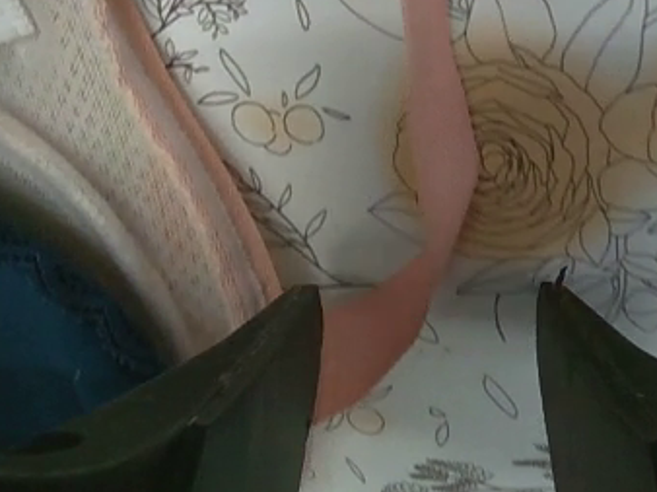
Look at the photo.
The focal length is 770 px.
The camera is separated from the spot at 356,454 by 7.6 in.
Looking at the spot at 570,61 and the spot at 24,78, the one further back is the spot at 24,78.
Checking the spot at 331,107 against the spot at 201,366, the farther from the camera turns out to be the spot at 331,107.
The spot at 397,487 is at a depth of 7.6 in.
The spot at 549,279 is at a depth of 5.8 in.
In the real scene, the spot at 397,487 and the spot at 331,107 are separated by 4.0 in, point to point.
